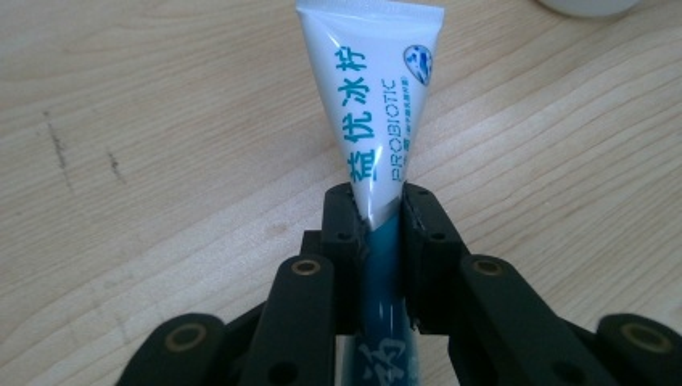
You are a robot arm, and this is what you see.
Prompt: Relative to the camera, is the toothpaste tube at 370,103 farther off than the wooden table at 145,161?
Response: no

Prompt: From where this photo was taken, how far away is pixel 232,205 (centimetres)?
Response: 15.0 centimetres

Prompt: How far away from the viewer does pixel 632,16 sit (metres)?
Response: 0.165 metres

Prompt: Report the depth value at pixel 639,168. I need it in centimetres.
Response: 15.2 centimetres

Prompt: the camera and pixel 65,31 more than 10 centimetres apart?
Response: yes

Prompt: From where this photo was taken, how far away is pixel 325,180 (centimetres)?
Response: 15.2 centimetres

